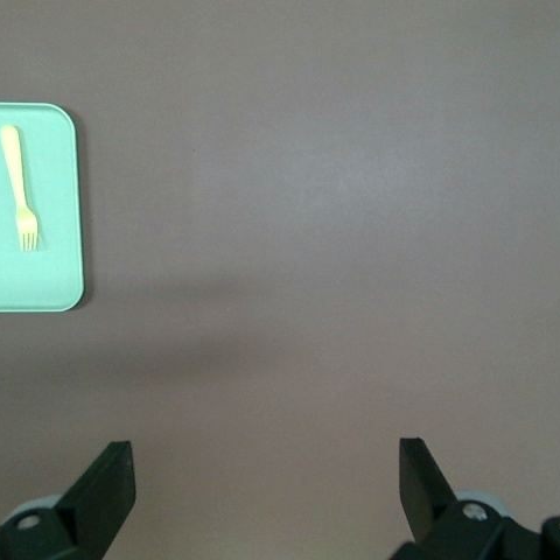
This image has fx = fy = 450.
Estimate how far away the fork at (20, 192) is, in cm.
56.4
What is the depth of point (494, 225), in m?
0.621
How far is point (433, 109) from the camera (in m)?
0.595
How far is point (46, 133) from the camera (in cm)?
57.2
